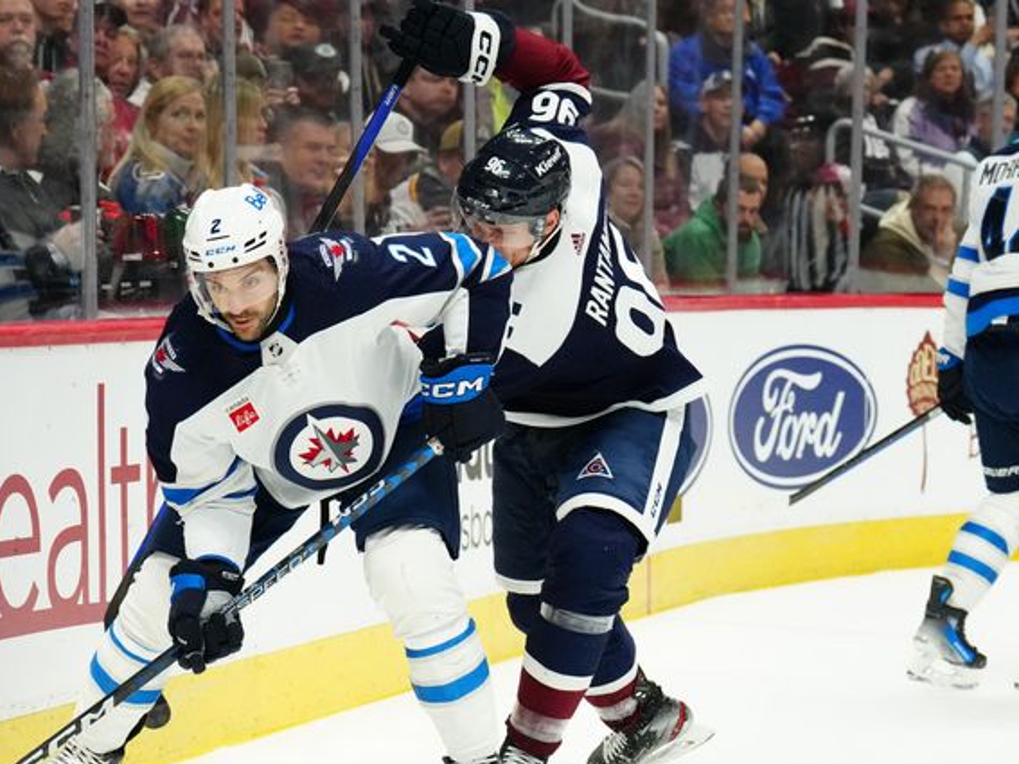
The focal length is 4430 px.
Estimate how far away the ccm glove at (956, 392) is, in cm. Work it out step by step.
Endpoints: (953, 363), (965, 424)
Physical span ≈ 14.6 cm
Apparent span = √((965 − 953)² + (424 − 363)²) = 62 px
Depth = focal length × physical span / apparent span = 4430 × 14.6 / 62 = 1043.2 cm
